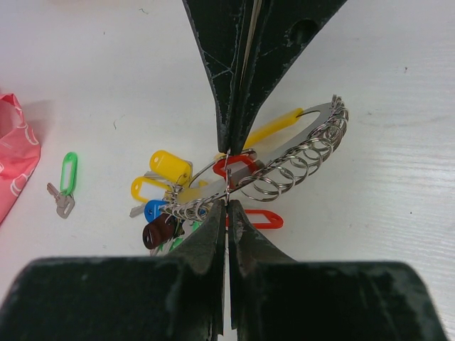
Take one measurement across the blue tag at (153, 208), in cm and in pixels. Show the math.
True size ~ 2.2 cm
Edges: (145, 217), (162, 200)
Size in pixels = sqrt((162 - 145)**2 + (217 - 200)**2) = 24 px
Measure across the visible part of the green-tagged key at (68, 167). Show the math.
True size ~ 4.8 cm
Edges: (66, 194), (70, 152)
Size in pixels = sqrt((70 - 66)**2 + (194 - 152)**2) = 42 px
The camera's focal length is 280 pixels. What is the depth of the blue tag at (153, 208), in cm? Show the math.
Depth = focal length * true size / size in pixels = 280 * 2.2 / 24 = 25.7 cm
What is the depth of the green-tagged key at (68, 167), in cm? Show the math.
Depth = focal length * true size / size in pixels = 280 * 4.8 / 42 = 32.0 cm
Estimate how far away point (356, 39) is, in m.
0.211
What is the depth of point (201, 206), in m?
0.158
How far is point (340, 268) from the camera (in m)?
0.033
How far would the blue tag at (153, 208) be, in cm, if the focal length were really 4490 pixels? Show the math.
Depth = focal length * true size / size in pixels = 4490 * 2.2 / 24 = 411.6 cm
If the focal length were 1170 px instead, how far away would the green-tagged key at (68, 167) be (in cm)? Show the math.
Depth = focal length * true size / size in pixels = 1170 * 4.8 / 42 = 133.7 cm
